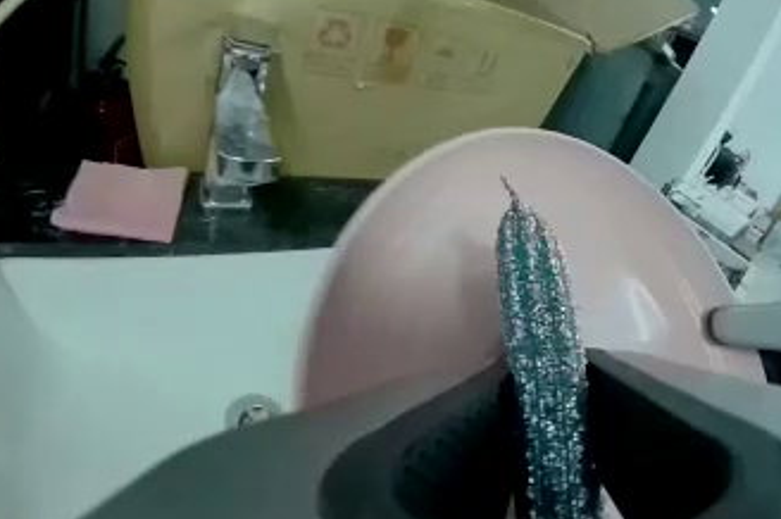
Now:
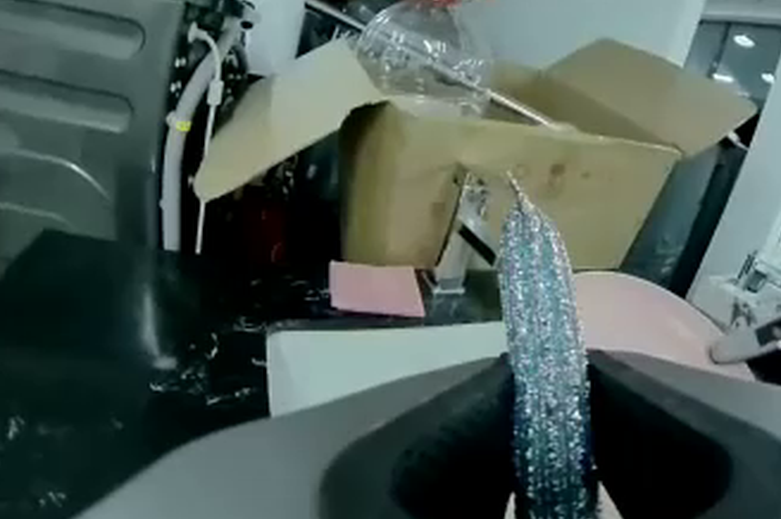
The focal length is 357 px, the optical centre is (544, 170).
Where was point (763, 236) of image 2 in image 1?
[684, 166]
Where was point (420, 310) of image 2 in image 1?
[167, 232]
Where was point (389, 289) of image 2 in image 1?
[137, 200]
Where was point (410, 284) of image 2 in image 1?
[172, 194]
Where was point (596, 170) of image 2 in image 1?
[461, 46]
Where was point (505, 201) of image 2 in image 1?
[317, 78]
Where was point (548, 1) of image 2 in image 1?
out of view
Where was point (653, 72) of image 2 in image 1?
out of view
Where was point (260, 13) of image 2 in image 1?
out of view
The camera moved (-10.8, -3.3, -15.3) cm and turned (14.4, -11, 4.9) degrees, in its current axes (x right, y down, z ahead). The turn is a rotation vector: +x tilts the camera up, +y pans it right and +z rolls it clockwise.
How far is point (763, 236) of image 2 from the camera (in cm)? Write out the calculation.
In image 1: (684, 166)
Lens distortion: too large to triangulate
Estimated depth ≈ 141.9 cm
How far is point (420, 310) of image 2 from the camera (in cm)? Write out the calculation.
In image 1: (167, 232)
Lens distortion: too large to triangulate
Estimated depth ≈ 39.2 cm
